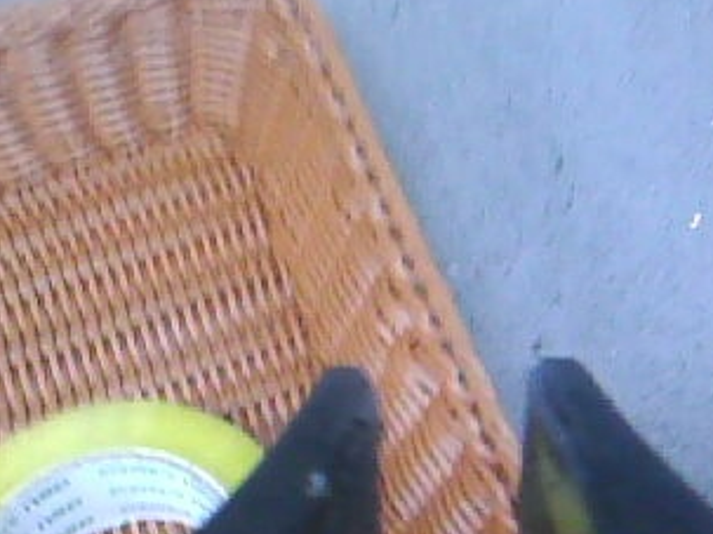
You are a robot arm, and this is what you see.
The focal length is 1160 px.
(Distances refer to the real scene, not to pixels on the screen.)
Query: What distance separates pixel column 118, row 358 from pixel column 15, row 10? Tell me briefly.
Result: roughly 12.7 cm
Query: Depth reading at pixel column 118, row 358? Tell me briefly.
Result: Approximately 41.0 cm.
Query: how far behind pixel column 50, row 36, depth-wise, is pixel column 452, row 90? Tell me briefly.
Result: My estimate is 6.3 cm.
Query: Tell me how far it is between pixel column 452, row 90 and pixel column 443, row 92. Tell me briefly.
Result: About 0.4 cm.
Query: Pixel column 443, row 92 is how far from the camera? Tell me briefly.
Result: About 48.2 cm.
